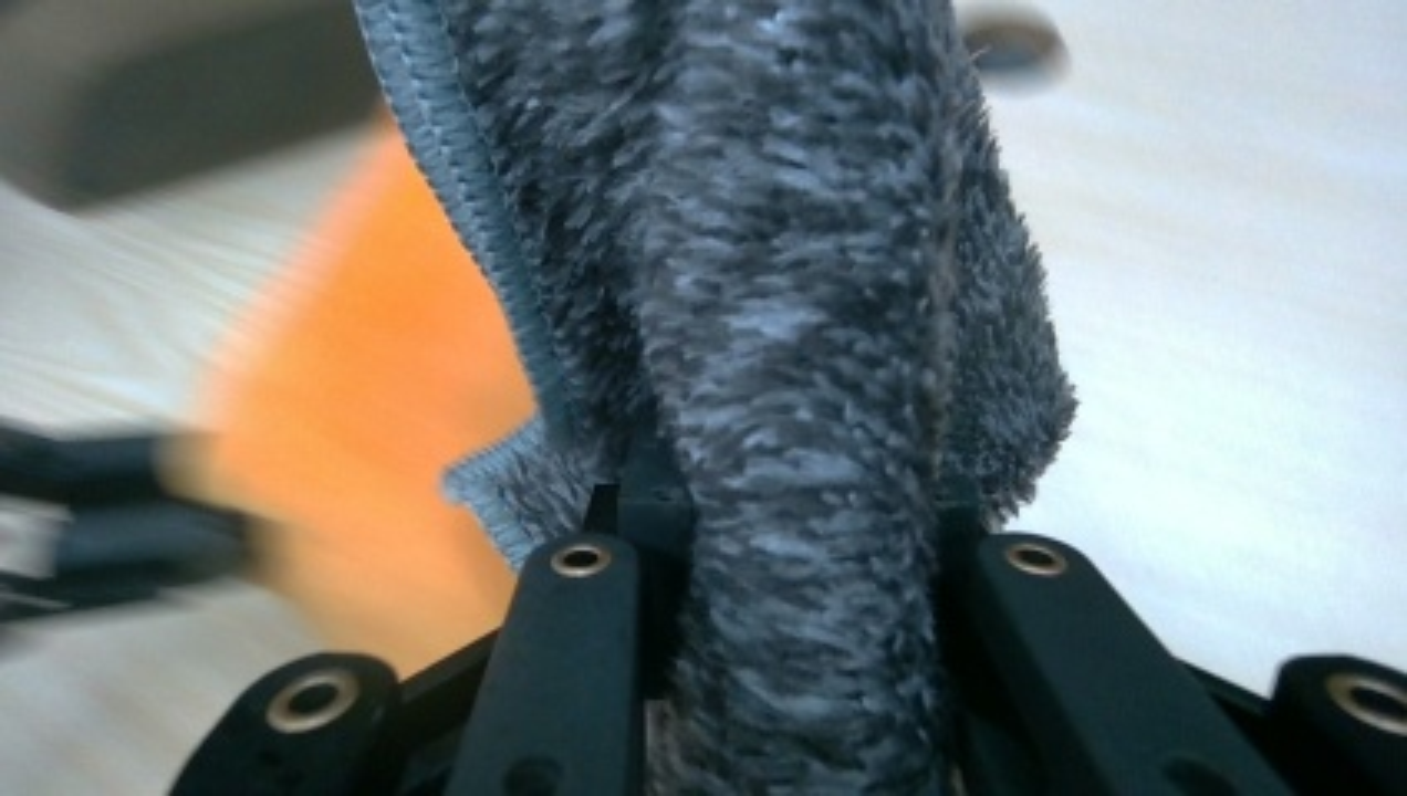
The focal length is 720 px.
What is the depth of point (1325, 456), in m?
0.210
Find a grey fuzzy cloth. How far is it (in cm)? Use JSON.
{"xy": [711, 170], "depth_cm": 7.2}
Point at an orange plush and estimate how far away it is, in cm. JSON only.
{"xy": [370, 552], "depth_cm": 22.7}
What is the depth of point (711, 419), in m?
0.074
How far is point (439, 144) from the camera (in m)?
0.084
